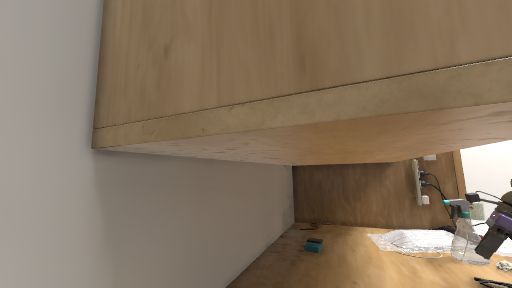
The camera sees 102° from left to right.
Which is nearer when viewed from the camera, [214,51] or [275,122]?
[275,122]

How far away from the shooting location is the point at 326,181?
1280 mm

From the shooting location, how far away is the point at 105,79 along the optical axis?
309 millimetres

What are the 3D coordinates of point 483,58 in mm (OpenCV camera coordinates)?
(150, -56, 137)

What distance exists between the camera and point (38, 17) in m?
0.26

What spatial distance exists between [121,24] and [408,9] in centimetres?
35.8

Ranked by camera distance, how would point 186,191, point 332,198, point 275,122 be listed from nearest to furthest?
point 275,122
point 186,191
point 332,198

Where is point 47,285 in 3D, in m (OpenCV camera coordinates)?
(-0.253, 0.172, 0.252)

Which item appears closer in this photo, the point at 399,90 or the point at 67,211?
the point at 399,90

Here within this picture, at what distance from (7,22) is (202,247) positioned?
50.5 cm

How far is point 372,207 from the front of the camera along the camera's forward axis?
1166mm

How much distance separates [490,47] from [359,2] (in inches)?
3.71

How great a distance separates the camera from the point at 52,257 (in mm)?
258

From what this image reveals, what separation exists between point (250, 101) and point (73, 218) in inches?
11.43

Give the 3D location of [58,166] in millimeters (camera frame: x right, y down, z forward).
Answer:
(-257, 29, 270)

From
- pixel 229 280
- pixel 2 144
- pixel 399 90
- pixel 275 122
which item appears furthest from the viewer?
pixel 229 280

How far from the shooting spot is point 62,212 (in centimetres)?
27.1

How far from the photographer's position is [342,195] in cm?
123.5

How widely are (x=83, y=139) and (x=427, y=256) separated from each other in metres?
1.08

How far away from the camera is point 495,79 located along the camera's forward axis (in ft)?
0.44

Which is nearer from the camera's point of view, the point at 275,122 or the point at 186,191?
the point at 275,122

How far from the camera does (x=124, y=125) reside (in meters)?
0.28

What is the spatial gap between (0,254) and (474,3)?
47.9cm
